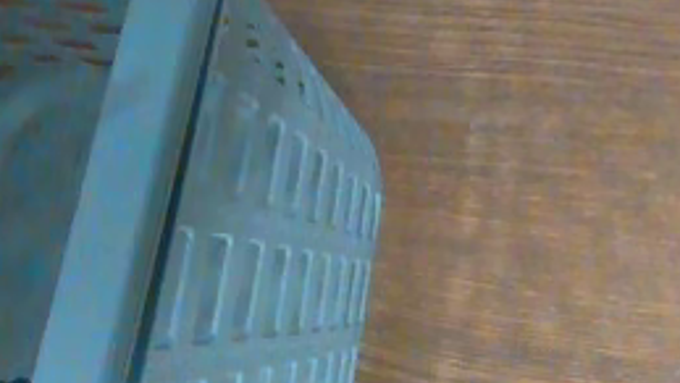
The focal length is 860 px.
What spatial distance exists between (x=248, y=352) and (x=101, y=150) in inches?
4.28

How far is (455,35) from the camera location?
436 mm

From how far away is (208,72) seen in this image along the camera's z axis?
6.35 inches

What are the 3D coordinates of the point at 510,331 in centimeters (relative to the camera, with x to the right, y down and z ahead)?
(8.2, 6.6, 40.4)

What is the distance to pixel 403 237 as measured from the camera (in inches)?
16.91

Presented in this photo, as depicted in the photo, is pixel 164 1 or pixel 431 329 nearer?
pixel 164 1

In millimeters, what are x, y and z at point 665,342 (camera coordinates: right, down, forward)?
(149, 69, 378)

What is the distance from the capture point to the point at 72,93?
0.481m

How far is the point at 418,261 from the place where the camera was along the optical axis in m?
0.425

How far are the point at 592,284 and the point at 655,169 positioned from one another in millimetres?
63

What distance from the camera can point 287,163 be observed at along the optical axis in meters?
0.266

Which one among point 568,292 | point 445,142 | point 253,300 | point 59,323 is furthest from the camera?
point 445,142

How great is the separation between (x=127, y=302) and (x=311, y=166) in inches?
5.66

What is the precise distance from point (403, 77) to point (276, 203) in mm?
201

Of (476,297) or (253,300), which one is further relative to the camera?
(476,297)

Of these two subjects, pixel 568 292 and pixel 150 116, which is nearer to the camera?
pixel 150 116

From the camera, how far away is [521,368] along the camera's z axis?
1.311 ft

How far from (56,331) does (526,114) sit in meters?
0.303

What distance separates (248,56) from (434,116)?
0.225 metres

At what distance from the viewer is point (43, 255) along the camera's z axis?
1.553ft

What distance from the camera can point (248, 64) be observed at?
0.221 meters

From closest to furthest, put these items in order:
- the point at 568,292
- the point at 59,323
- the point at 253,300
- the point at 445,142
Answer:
the point at 59,323
the point at 253,300
the point at 568,292
the point at 445,142

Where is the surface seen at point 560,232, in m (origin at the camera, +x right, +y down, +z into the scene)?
(0.106, 0.020, 0.402)
